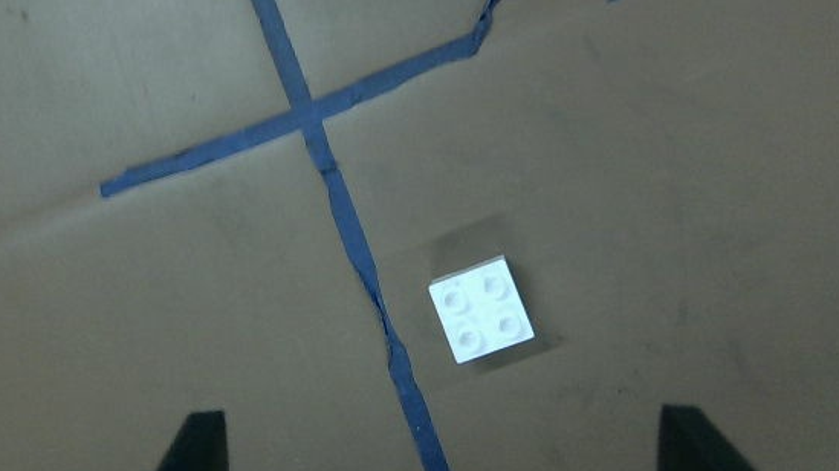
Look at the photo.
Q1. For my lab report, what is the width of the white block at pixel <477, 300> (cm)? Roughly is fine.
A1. 3cm

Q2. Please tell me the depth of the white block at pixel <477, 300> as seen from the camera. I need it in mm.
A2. 272mm

